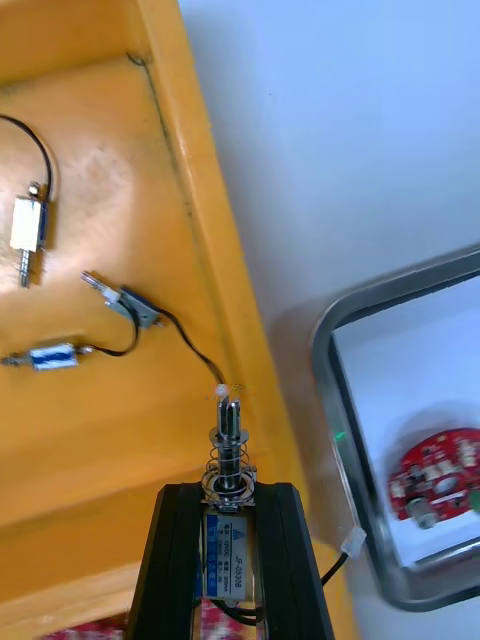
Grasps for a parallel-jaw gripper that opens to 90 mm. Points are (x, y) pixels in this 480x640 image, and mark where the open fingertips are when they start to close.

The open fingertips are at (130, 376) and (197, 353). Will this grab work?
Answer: No

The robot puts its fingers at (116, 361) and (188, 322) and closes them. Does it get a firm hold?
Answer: No

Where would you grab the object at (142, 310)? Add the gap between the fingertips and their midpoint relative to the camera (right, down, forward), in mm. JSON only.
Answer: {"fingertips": [[100, 315], [155, 277]], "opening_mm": 43, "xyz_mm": [-65, -9, 249]}

